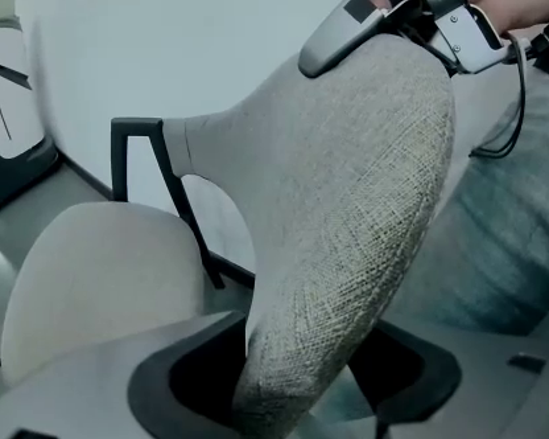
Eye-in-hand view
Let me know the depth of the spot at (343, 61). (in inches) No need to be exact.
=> ~5 in
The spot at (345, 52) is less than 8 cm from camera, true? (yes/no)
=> no
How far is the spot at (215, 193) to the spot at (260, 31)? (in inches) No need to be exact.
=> ~17 in
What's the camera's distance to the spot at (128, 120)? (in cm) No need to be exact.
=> ~33 cm
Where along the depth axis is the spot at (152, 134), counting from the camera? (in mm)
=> ~346 mm
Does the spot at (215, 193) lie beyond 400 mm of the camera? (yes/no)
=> yes
